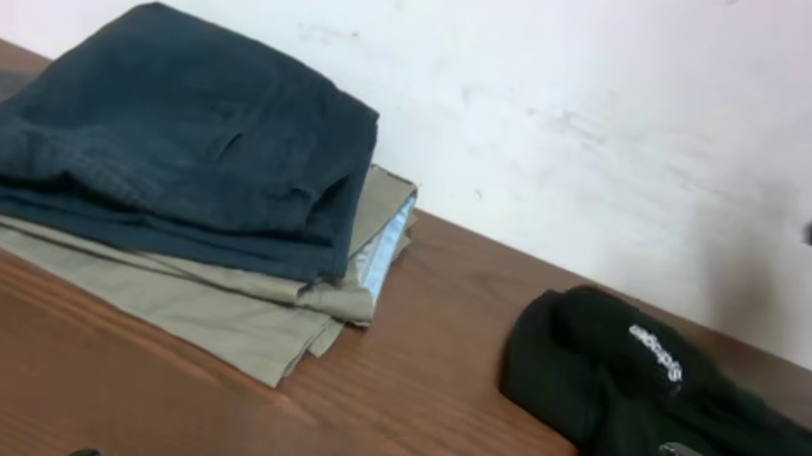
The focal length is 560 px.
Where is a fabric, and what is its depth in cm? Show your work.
Position in the image: (178, 147)
Edge pixels: (17, 91), (359, 187)
Apparent size = sqrt((359 - 17)**2 + (187 - 91)**2) = 355 px
Actual size ~ 25.4 cm
Depth = focal length * actual size / apparent size = 560 * 25.4 / 355 = 40.1 cm
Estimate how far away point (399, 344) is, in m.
0.411
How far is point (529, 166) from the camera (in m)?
0.574
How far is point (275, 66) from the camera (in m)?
0.497
